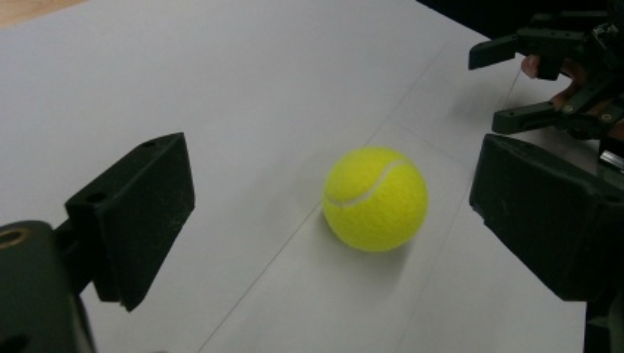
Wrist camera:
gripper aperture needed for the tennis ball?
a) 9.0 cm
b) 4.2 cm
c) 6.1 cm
c
